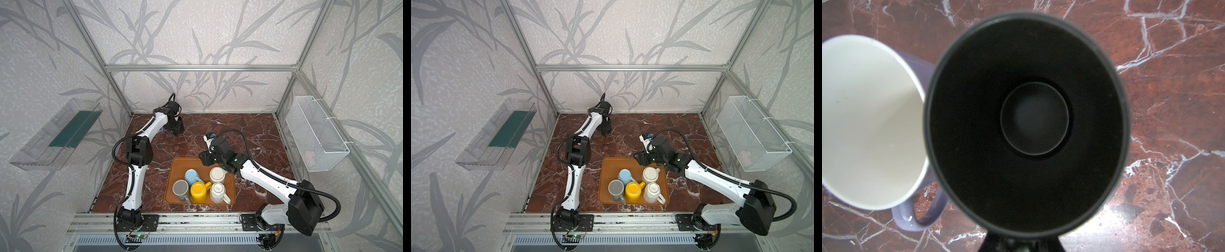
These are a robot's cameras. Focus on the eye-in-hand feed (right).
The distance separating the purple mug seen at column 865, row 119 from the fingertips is 13 cm.
